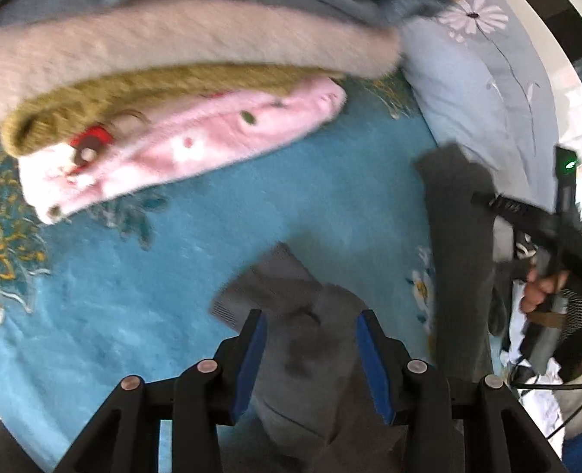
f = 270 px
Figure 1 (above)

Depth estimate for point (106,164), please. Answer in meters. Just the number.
0.161
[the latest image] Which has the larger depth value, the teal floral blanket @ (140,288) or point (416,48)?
point (416,48)
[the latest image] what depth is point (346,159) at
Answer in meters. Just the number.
0.309
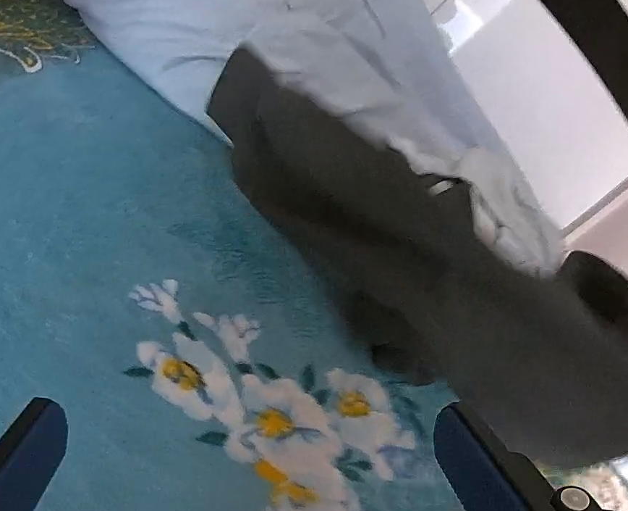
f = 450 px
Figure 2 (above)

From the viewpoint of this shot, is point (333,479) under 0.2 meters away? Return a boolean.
false
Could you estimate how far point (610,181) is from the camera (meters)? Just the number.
1.567
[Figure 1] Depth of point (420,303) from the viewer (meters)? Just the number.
0.315
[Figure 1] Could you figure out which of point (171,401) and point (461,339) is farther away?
point (461,339)
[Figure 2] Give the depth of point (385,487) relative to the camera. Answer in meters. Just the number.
0.286
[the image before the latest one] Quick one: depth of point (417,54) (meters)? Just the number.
0.371
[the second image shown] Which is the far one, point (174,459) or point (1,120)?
point (1,120)
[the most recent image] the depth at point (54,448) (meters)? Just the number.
0.087
